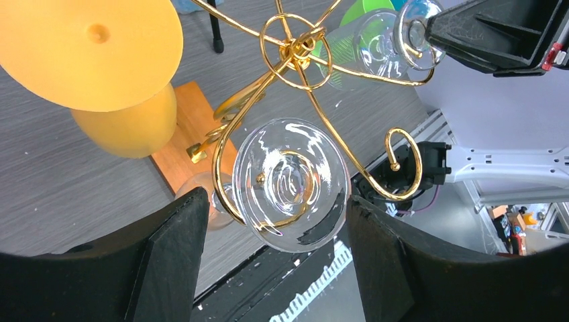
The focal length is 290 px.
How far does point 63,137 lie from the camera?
1.274 feet

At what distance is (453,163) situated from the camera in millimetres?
529

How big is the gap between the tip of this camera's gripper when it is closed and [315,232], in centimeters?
2.7

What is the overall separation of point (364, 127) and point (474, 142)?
366 millimetres

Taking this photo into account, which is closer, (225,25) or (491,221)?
(225,25)

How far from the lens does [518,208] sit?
0.91 m

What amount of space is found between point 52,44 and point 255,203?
109 millimetres

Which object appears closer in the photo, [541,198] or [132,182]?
[132,182]

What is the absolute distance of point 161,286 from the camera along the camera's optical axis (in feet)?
0.30

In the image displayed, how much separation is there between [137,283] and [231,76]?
493 mm

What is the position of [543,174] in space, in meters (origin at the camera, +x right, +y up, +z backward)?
(0.425, -0.020, -0.470)

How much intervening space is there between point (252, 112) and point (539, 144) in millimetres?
681

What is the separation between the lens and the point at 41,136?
1.237 ft

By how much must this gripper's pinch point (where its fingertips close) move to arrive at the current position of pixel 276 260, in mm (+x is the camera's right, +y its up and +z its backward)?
(-10, -153, -352)

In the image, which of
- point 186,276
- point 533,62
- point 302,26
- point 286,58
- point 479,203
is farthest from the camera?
point 479,203

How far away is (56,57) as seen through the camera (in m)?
0.12

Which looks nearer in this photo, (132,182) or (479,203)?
(132,182)

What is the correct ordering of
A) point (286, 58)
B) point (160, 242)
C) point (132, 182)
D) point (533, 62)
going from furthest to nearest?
1. point (132, 182)
2. point (533, 62)
3. point (286, 58)
4. point (160, 242)

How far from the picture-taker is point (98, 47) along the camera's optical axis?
0.13 metres

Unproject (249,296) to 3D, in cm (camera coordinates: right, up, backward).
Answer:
(-5.6, -21.9, -46.7)

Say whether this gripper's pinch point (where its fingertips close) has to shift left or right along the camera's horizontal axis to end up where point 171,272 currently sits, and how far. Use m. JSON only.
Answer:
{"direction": "left", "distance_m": 0.035}

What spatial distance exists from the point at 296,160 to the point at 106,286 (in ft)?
0.30

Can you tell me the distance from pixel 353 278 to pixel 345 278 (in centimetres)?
2.0

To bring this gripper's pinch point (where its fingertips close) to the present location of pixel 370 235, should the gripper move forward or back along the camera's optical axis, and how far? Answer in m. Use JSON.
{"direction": "back", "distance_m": 0.044}

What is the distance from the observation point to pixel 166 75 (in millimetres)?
137

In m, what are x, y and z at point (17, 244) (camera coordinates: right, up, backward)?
(-0.322, -0.100, -0.346)

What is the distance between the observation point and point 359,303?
56.5 cm
